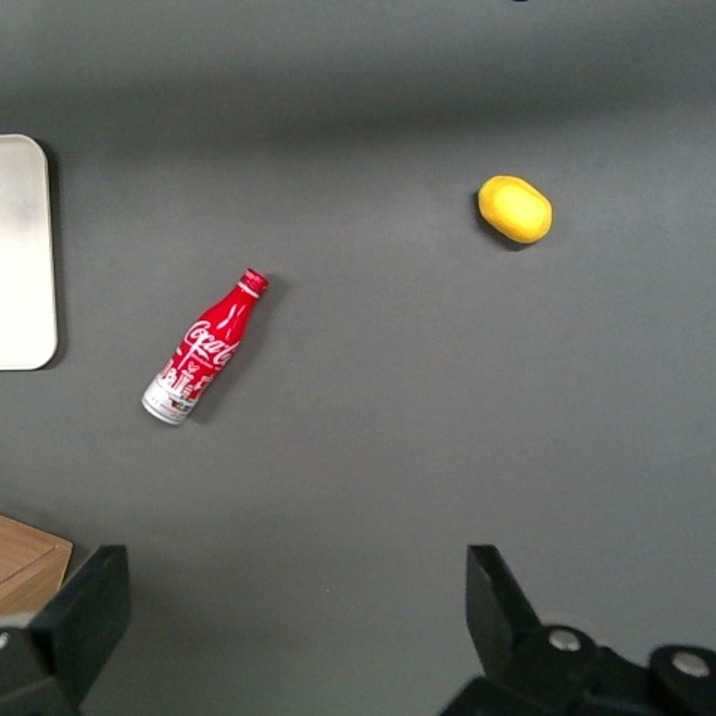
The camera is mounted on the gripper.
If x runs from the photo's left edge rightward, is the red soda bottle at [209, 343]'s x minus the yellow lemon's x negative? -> yes
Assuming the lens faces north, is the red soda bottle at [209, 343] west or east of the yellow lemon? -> west
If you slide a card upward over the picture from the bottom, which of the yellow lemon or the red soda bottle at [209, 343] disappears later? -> the yellow lemon
